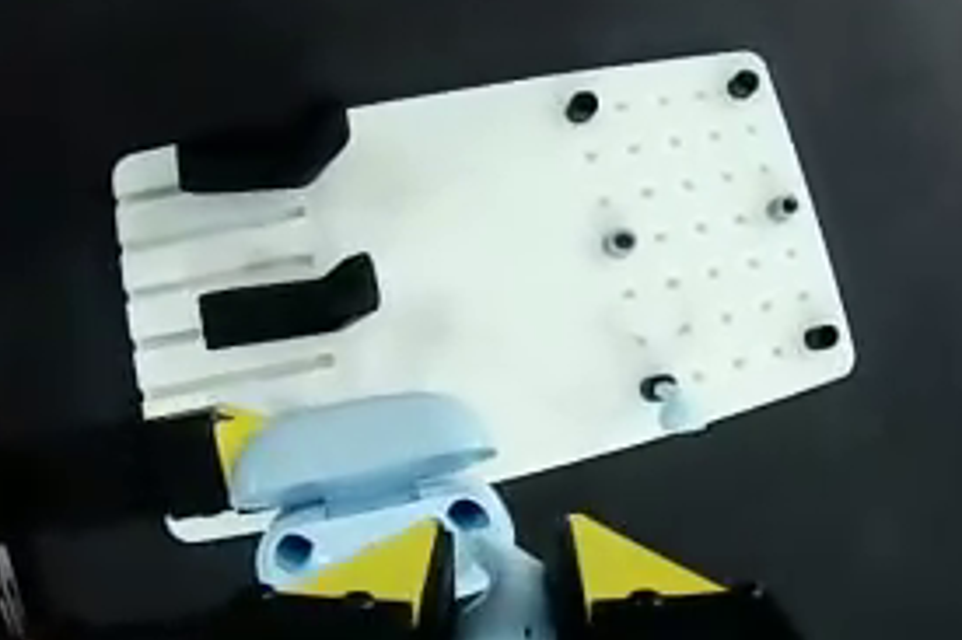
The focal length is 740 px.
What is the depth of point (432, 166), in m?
0.296
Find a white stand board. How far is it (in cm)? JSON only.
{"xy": [487, 204], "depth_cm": 29.7}
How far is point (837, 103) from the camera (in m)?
0.344
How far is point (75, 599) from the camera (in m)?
0.238
